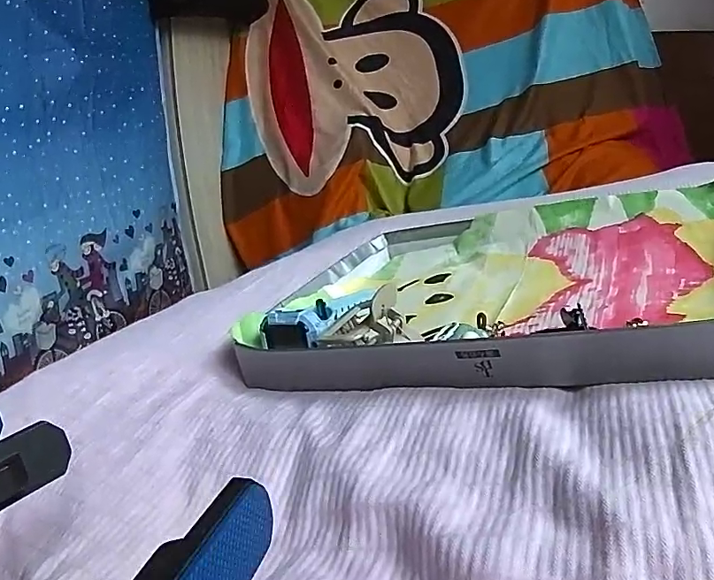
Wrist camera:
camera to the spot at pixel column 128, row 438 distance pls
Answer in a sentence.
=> From where the picture was taken, the spot at pixel column 128, row 438 is about 29.7cm away.
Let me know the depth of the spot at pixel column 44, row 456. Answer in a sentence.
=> Looking through the camera, the spot at pixel column 44, row 456 is about 14.9cm away.
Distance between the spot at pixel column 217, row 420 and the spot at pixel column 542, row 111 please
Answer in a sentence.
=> The Euclidean distance from the spot at pixel column 217, row 420 to the spot at pixel column 542, row 111 measures 132.5cm.
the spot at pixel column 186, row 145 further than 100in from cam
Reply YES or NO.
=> NO
